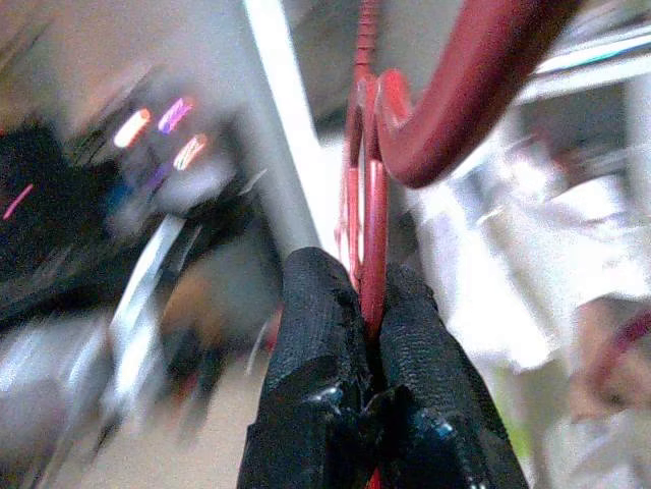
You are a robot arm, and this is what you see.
For the spot at pixel <514, 462> and the spot at pixel <578, 360>, which is farther from the camera?
The spot at pixel <578, 360>
For the spot at pixel <618, 366> and the spot at pixel <524, 345>, which is farther from the camera?
The spot at pixel <524, 345>
For the spot at pixel <415, 320> and the spot at pixel <483, 91>, which is farther from the camera?
The spot at pixel <415, 320>
What depth does the camera see the spot at pixel <380, 148> at?
2.5 in
Let me check the distance from the spot at pixel <483, 91> to the spot at pixel <618, 366>.
18.9 in
